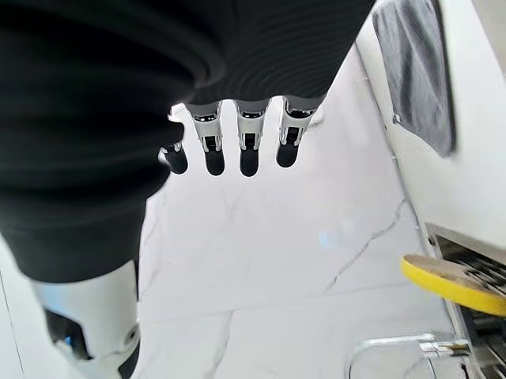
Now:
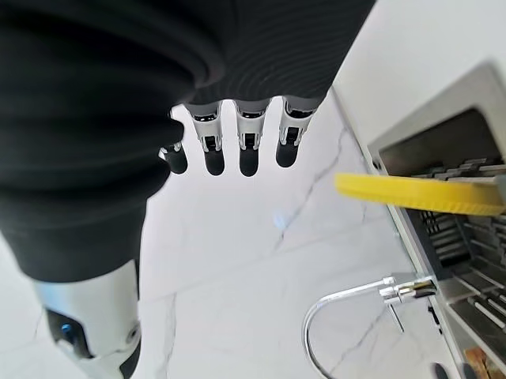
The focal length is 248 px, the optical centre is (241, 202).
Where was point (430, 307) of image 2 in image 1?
[463, 365]
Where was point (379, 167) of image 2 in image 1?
[433, 244]
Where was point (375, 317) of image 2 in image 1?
[412, 366]
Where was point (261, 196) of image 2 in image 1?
[319, 242]
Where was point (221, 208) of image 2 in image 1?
[283, 246]
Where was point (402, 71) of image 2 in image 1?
[461, 203]
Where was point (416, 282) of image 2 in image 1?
[454, 343]
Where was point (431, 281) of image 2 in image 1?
[467, 345]
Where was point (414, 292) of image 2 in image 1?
[452, 352]
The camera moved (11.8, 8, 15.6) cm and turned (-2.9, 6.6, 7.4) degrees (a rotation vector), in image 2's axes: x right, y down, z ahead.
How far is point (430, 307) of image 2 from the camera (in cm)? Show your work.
Match in image 1: (463, 365)
Lens distortion: small
Without the rotation = (463, 365) rotated by (2.9, -6.6, -7.4) degrees = (427, 310)
Disparity in x = 427 - 430 = -3 px, too small to triangulate
Estimated depth ≈ 59.9 cm
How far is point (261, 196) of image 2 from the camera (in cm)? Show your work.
Match in image 1: (319, 242)
Lens distortion: small
Without the rotation = (319, 242) rotated by (2.9, -6.6, -7.4) degrees = (292, 220)
Disparity in x = 292 - 261 = 31 px
Pixels from centre = 292 - 241 = 51 px
Depth = (focal length * move right - pixels from centre * move ahead) / disparity = (248 * 11.8 - 51 * 15.6) / 31 = (2926.4 - 795.6) / 31 = 2130.8 / 31 = 68.7 cm
